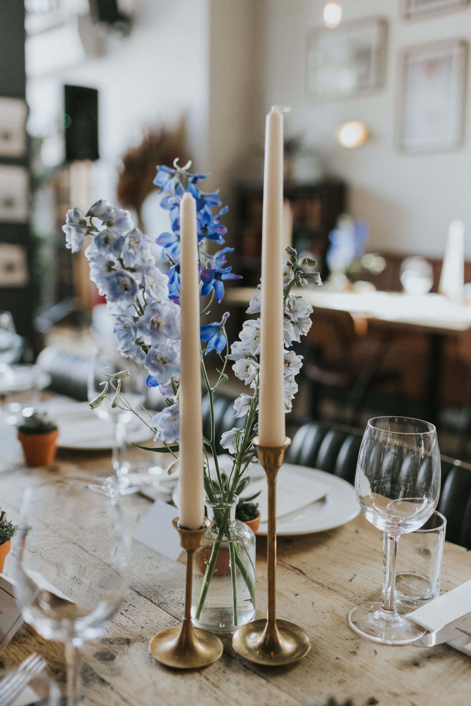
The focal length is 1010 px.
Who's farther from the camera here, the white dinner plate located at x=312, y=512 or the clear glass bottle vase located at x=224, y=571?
The white dinner plate
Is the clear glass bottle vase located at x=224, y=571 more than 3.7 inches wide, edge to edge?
No
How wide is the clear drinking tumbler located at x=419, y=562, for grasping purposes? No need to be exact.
2 inches
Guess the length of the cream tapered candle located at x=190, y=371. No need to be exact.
10 inches
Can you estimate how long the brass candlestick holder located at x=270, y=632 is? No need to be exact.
7 inches
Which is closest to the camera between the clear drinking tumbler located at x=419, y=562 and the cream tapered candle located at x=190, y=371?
The cream tapered candle
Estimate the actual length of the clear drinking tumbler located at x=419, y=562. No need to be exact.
4 inches
